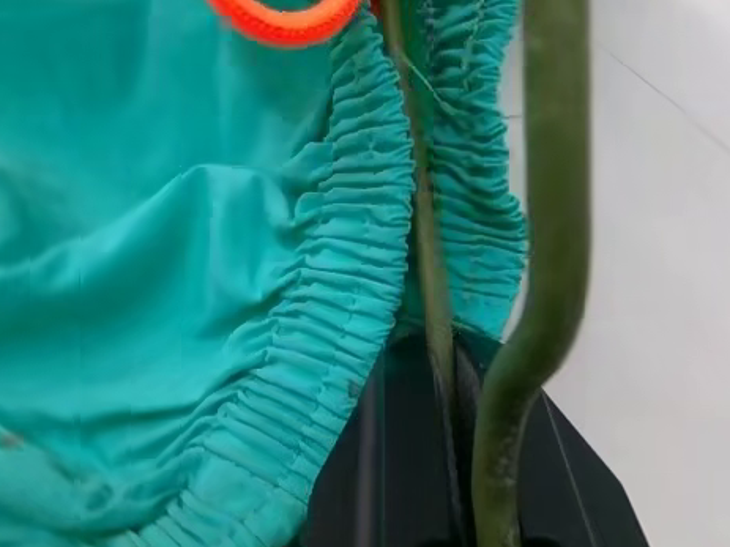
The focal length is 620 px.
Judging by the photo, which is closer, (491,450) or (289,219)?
(491,450)

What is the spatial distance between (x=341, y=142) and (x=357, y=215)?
12 mm

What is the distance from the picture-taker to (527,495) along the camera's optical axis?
2.43 inches

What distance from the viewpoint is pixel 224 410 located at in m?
0.09

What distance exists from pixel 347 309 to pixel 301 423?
1.7 centimetres

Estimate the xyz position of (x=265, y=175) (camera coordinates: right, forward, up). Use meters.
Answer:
(-0.017, 0.105, 0.016)

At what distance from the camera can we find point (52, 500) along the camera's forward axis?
0.08 m

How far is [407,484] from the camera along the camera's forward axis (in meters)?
0.06

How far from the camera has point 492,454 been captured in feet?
0.21

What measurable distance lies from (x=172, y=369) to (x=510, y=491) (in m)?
0.06

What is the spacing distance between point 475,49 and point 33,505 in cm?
9.0

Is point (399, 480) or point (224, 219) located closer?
point (399, 480)

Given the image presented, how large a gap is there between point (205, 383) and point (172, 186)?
3.4 cm

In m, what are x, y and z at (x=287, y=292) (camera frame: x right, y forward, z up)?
(-0.012, 0.096, -0.003)

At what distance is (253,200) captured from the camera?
0.337 ft

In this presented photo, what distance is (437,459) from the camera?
0.07 m

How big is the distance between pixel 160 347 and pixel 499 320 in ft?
0.17

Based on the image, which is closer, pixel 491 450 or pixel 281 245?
pixel 491 450

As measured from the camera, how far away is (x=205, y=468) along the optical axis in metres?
0.08

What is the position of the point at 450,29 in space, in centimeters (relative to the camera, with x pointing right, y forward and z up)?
(1.4, 10.0, 3.9)

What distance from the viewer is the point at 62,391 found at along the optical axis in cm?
9.0
